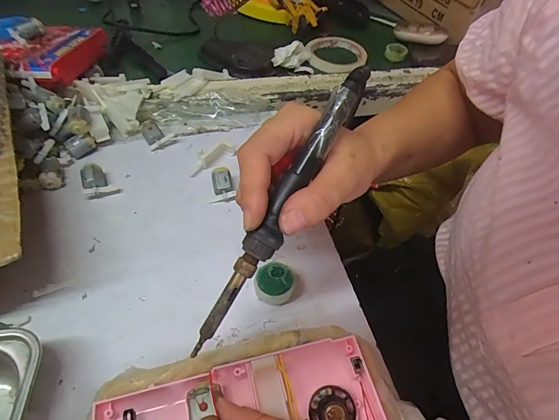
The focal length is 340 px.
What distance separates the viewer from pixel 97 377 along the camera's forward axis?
23.6 cm

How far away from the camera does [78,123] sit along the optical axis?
1.104ft

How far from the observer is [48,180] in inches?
12.61

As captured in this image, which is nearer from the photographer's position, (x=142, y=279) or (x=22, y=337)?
(x=22, y=337)

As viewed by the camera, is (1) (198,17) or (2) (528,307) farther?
(1) (198,17)

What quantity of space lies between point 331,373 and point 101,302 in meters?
0.184

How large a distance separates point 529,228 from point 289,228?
0.138 metres

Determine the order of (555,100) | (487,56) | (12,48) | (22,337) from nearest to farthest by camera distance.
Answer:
(555,100) → (22,337) → (487,56) → (12,48)

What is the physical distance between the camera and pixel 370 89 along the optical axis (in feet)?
1.541

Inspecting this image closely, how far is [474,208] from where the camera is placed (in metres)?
0.241

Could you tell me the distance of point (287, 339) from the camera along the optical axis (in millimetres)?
223

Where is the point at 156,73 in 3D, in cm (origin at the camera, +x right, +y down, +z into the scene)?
(-17.1, -19.0, 47.4)

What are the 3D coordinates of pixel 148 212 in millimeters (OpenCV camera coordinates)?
(-126, 3, 327)

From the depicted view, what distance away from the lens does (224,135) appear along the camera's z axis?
409 mm

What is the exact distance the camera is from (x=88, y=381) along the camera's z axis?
0.234 m

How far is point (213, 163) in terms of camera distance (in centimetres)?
37.3

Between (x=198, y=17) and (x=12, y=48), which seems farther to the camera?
(x=198, y=17)

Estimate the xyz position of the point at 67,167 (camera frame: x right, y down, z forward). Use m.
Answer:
(-0.220, -0.044, 0.353)

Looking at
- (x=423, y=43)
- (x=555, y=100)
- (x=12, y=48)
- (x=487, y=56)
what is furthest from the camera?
(x=423, y=43)

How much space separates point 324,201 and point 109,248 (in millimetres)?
209

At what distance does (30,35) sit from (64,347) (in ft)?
1.186

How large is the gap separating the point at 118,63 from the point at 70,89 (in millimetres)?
103

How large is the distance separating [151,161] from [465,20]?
0.541m
